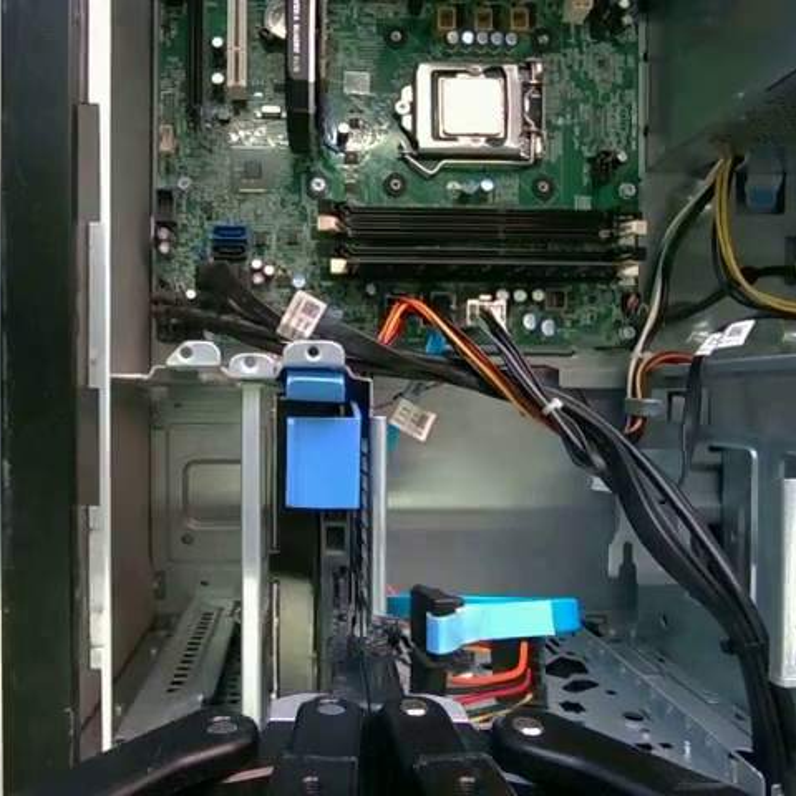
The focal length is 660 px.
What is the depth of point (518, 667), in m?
0.18
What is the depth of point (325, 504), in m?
0.19
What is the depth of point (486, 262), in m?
0.30
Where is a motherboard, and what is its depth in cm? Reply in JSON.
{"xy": [362, 153], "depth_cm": 32.8}
